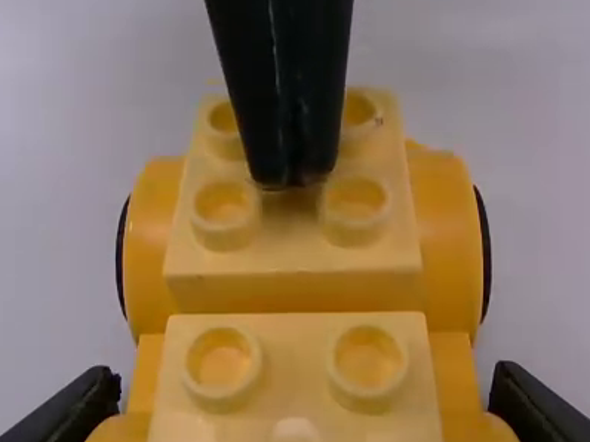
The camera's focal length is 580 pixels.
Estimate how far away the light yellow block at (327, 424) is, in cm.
6.2
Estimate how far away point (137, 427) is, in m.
0.076
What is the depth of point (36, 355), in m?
0.112
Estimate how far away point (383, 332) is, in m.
0.068
